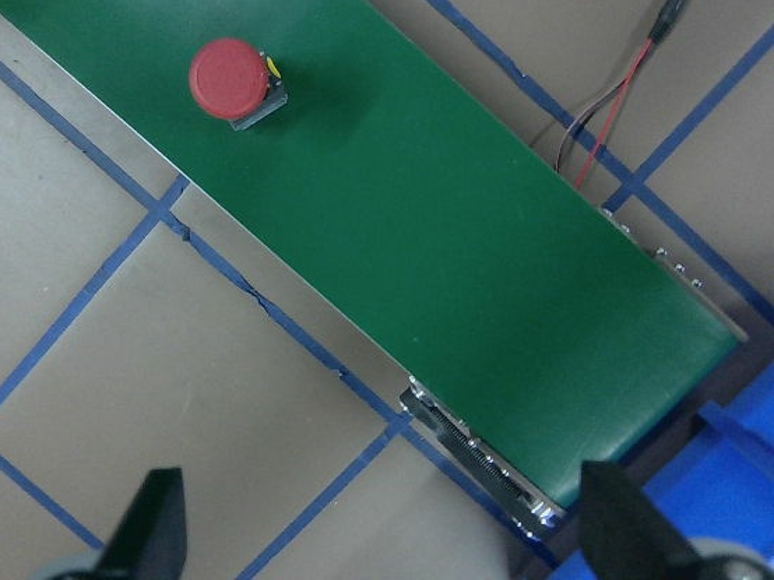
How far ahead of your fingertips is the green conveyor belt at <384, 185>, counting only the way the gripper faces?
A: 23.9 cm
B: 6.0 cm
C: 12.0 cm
A
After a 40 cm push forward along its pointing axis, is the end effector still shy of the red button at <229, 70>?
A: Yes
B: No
B
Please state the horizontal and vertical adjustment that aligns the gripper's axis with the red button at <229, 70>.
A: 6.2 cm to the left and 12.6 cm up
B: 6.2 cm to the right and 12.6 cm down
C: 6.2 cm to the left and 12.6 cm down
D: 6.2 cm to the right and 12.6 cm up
A
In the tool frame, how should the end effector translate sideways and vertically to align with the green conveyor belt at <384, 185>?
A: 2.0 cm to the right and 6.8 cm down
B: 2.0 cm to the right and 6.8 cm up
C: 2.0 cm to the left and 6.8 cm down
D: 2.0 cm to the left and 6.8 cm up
B
